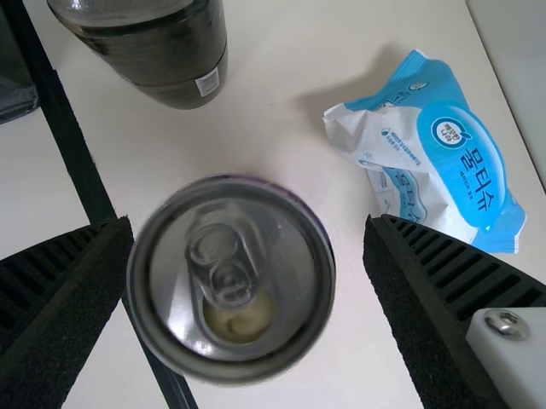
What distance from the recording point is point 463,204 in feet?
0.592

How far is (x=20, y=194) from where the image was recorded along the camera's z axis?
23.4cm

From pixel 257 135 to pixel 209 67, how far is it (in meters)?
0.072

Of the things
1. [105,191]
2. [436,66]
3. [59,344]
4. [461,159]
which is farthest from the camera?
[105,191]

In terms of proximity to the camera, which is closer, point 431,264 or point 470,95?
point 431,264

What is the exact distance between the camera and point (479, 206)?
185 mm

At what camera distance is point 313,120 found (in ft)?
0.805

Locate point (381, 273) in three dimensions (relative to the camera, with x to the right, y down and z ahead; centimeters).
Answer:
(3.2, 2.1, 10.1)

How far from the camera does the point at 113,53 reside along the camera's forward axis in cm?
14.0

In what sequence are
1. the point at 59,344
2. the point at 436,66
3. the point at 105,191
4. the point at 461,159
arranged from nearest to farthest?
the point at 59,344
the point at 461,159
the point at 436,66
the point at 105,191

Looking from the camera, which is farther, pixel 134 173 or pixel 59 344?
pixel 134 173

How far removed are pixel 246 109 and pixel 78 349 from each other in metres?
0.196

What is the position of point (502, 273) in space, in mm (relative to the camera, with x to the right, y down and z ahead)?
(53, 16, 77)

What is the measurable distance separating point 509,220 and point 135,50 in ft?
0.749

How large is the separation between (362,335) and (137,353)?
16.2cm

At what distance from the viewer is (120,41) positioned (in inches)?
5.18

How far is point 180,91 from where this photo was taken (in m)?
0.197

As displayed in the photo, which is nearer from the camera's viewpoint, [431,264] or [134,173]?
[431,264]

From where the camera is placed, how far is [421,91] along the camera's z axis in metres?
0.202

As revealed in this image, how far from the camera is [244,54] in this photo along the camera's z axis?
243 mm

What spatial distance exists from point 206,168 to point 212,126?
3.0 cm

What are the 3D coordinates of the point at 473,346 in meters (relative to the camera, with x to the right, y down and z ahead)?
(0.037, 0.026, 0.061)

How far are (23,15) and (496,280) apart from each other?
31.7 centimetres
